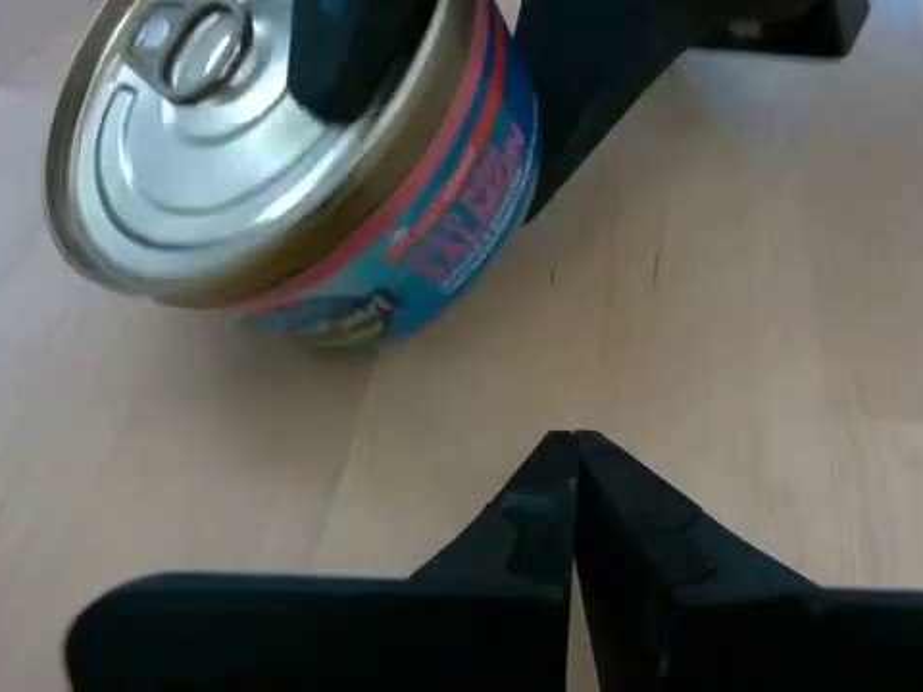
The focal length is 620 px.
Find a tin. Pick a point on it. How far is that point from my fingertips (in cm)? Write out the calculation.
Where the fingertips would meet: at (564, 461), depth ≈ 11.0 cm
Tin: at (252, 212), depth ≈ 9.6 cm
Forward = object depth − fingertip depth = 9.6 − 11.0 = -1.4 cm
Right of the fingertips ≈ -4.9 cm
Down from the fingertips ≈ -4.1 cm
Straight-line distance = √(forward² + right² + down²) = √((-1.4)² + (-4.9)² + (-4.1)²) = 6.5 cm
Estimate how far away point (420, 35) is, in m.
0.09
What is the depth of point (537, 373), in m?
0.13
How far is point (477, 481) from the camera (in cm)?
11.9
